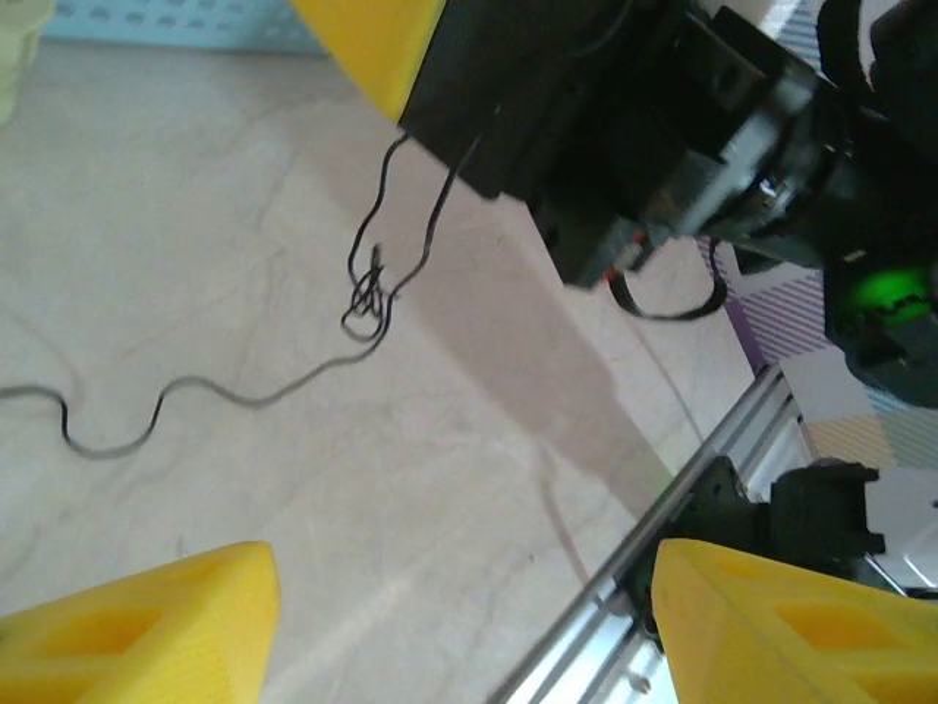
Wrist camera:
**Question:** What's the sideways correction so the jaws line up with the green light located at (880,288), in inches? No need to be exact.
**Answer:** 6 inches right

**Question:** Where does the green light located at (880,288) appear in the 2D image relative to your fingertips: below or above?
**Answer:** above

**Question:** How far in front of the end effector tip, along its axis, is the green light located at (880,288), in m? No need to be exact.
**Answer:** 0.11 metres

